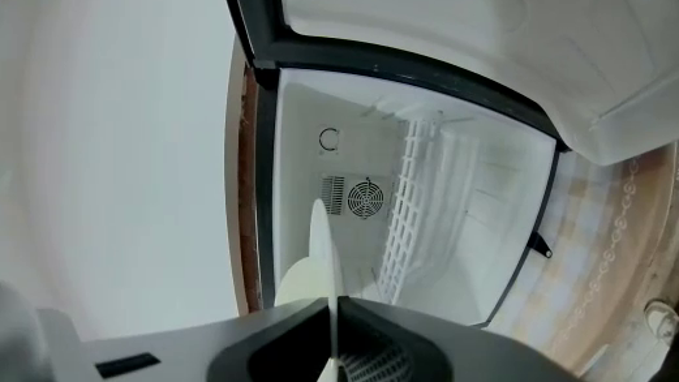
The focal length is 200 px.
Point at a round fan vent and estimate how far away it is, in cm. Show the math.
Location: (365, 198)
Edges: (352, 186), (377, 211)
Span in the image = sqrt((377 - 352)**2 + (211 - 186)**2) = 35 px
Physical span ~ 8.2 cm
Depth = focal length * physical span / span in the image = 200 * 8.2 / 35 = 46.9 cm
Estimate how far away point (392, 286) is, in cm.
34.4
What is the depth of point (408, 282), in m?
0.428
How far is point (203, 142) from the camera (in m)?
0.467
